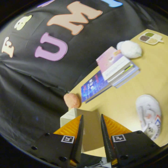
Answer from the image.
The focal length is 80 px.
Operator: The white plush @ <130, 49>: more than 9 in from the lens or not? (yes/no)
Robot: Yes
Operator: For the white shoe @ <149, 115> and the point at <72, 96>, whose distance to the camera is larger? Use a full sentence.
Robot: From the camera's viewpoint, the farther of the white shoe @ <149, 115> and the point at <72, 96> is the point at <72, 96>.
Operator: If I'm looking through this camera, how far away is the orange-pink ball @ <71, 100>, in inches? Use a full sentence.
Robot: The distance from the camera to the orange-pink ball @ <71, 100> is 24.0 in.
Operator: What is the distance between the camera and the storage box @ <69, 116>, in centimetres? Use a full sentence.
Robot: From the lens, the storage box @ <69, 116> is about 40.3 cm away.
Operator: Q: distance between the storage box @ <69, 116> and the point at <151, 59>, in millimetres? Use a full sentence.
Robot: distance from the storage box @ <69, 116> to the point at <151, 59> is roughly 591 mm
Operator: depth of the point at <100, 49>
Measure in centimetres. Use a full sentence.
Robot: The point at <100, 49> lies at roughly 61.8 cm from the camera.
